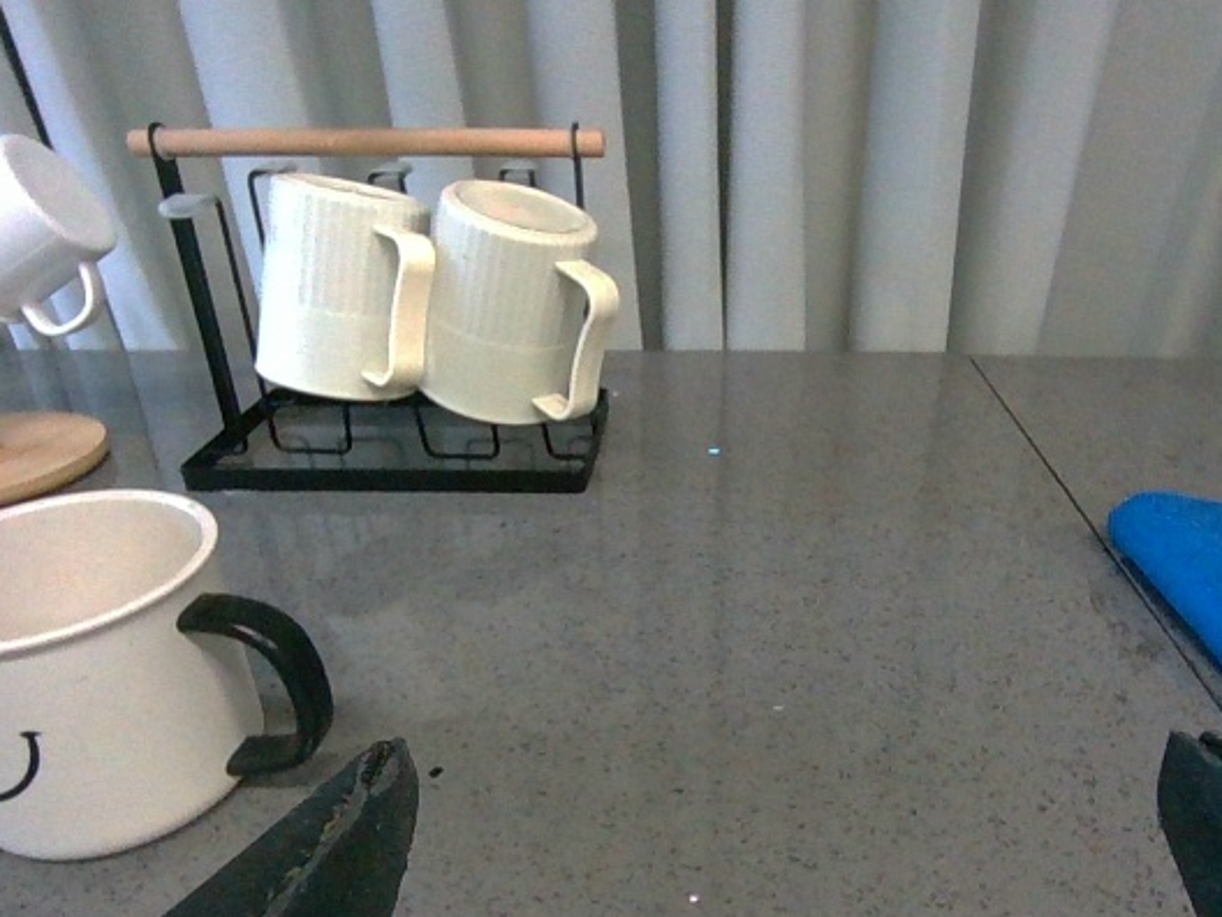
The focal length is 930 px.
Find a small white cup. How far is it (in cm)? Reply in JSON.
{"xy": [348, 255], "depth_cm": 43.2}
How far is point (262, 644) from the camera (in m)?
0.28
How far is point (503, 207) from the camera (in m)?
0.43
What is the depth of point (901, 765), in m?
0.33
